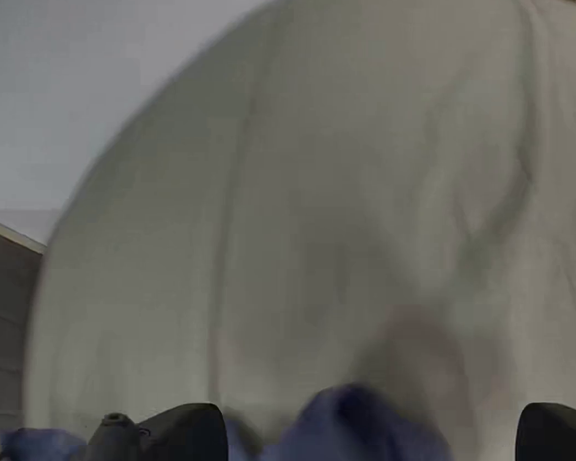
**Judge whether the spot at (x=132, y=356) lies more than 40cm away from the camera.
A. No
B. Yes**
A. No

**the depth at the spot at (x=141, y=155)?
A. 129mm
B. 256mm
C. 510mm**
C. 510mm

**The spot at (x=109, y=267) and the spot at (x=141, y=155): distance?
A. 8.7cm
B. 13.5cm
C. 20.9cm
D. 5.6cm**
C. 20.9cm

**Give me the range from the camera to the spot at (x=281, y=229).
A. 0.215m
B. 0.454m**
A. 0.215m

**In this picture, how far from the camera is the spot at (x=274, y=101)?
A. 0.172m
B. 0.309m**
B. 0.309m

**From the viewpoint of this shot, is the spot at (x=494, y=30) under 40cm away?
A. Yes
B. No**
A. Yes

